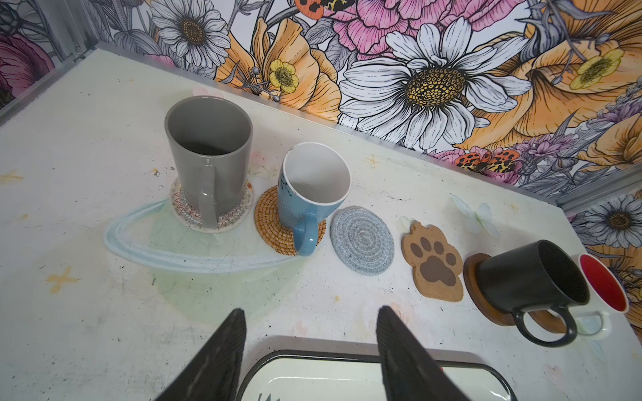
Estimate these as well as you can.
Along where the gripper points, the separation between its tips and the patterned coaster located at (277,236) is 196 mm.
The lateral and vertical move bringing the gripper in line with the grey mug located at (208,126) is 117 mm to the left and 36 mm up.
The lateral shift required before the jaws line up with the grey woven coaster located at (359,233) is 78 mm to the right.
The light blue cup lies roughly 148 mm from the fingertips.
